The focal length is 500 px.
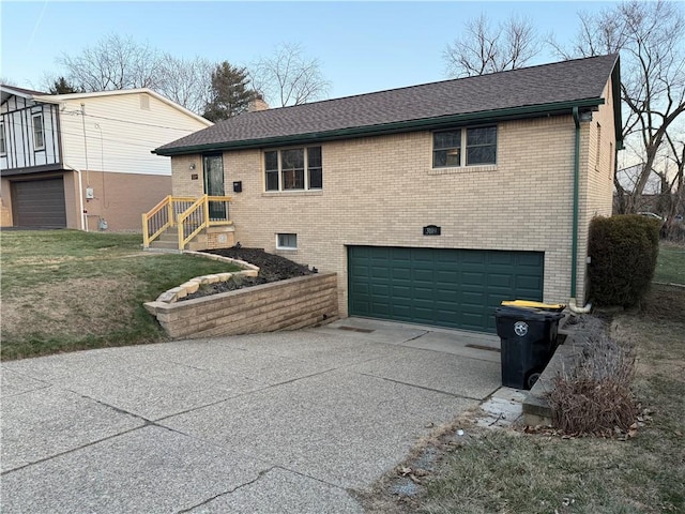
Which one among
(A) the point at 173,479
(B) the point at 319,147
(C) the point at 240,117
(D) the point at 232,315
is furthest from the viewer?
(C) the point at 240,117

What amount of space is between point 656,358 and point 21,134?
85.2 ft

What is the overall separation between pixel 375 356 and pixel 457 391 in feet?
7.82

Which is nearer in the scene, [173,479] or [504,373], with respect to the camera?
[173,479]

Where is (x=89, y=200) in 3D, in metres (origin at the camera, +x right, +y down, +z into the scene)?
(-11.27, -2.50, 22.06)

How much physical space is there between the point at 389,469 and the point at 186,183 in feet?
46.3

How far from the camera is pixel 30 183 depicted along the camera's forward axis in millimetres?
24547

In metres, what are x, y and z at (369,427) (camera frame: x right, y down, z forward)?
(0.26, 1.62, 4.71)

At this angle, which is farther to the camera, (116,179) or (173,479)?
(116,179)

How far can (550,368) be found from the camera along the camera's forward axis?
588cm

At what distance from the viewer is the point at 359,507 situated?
3.28 metres

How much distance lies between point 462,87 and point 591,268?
6036 mm

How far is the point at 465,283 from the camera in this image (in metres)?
11.8

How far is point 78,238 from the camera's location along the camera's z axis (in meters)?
17.4

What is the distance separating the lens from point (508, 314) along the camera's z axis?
665 cm

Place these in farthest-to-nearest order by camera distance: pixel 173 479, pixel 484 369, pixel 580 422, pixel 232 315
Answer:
pixel 232 315 → pixel 484 369 → pixel 580 422 → pixel 173 479

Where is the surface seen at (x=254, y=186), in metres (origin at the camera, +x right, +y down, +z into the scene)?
(-2.63, -2.09, 14.77)

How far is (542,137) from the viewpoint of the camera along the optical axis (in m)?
10.3

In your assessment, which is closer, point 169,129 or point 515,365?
point 515,365

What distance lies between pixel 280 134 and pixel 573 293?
27.7ft

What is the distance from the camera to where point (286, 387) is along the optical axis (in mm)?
5973

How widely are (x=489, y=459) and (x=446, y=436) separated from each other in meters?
0.67

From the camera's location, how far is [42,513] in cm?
310
